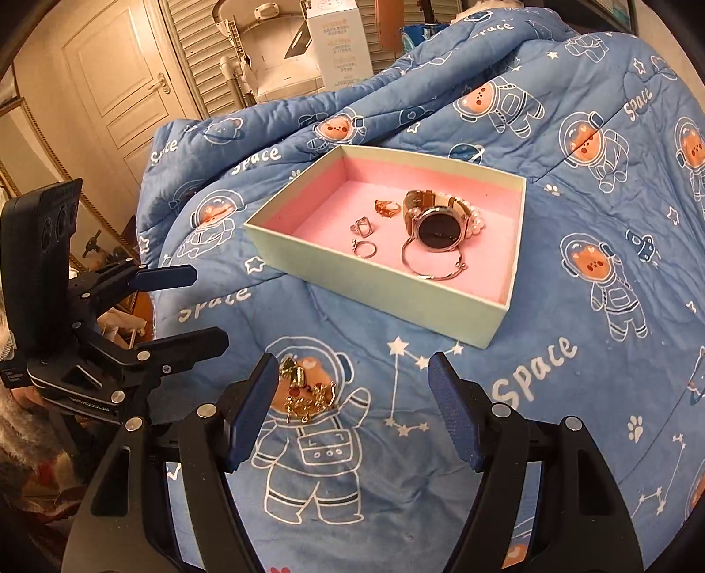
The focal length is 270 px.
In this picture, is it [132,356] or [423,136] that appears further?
[423,136]

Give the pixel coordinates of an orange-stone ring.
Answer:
(387, 207)

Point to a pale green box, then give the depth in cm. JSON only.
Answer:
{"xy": [375, 286], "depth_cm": 17.1}

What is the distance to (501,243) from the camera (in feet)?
0.694

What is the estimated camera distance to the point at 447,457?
123 millimetres

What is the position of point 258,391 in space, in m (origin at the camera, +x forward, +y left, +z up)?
(0.091, 0.034, -0.039)

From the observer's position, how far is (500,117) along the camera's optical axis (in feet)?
0.795

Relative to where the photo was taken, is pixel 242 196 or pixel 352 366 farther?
pixel 242 196

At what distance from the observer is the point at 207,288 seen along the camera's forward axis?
229 mm

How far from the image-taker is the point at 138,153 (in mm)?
1454

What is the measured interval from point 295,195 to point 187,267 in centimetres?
11.9

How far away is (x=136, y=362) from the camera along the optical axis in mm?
92

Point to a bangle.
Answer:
[430, 267]

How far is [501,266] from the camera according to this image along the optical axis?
0.197 m

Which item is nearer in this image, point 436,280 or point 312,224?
point 436,280

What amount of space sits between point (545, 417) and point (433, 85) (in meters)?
0.373

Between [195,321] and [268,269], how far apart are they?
81 mm

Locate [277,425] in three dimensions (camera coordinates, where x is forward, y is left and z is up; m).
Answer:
(0.149, 0.047, -0.087)

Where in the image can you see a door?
[119,79]

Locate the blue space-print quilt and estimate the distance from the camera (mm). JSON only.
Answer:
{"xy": [574, 375], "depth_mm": 128}

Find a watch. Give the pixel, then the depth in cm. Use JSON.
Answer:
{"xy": [435, 229], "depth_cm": 20.2}

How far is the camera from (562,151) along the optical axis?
0.724ft

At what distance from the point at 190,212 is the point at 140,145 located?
2.093m
